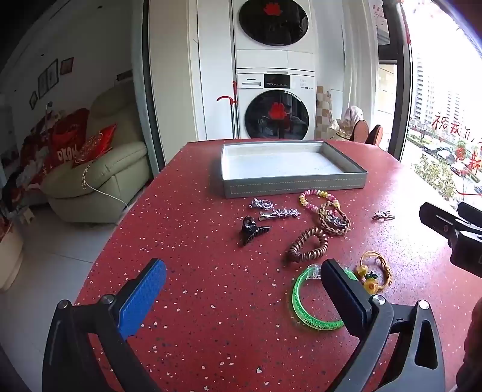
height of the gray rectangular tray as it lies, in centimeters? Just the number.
3.7
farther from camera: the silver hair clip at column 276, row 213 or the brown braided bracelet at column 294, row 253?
silver hair clip
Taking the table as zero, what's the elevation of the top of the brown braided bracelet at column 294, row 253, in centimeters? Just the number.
1.9
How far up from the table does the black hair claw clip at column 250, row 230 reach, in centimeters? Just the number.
2.2
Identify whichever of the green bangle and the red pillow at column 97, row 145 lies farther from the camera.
red pillow
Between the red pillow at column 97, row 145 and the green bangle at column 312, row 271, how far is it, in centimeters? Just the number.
151.5
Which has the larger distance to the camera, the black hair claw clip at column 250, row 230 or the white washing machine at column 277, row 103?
white washing machine
